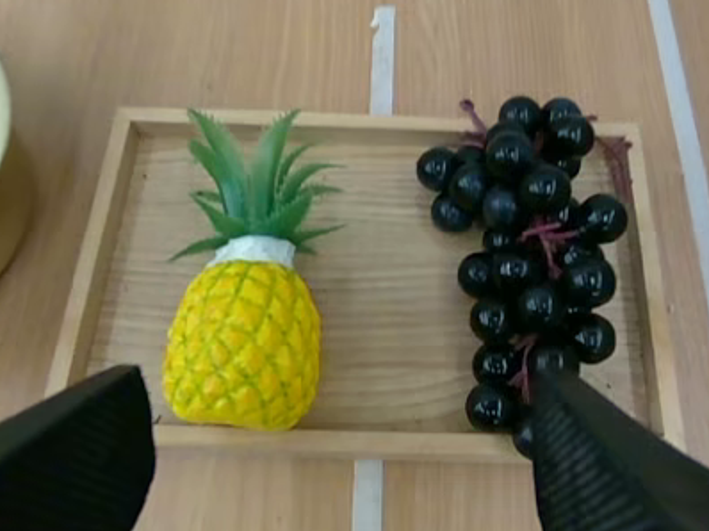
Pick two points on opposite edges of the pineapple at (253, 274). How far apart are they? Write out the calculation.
True size ≈ 12.2 cm
Endpoints: (238, 425), (268, 128)
Apparent size = √((268 − 238)² + (425 − 128)²) = 299 px
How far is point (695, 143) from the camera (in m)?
0.37
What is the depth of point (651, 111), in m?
0.38
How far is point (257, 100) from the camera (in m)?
0.37
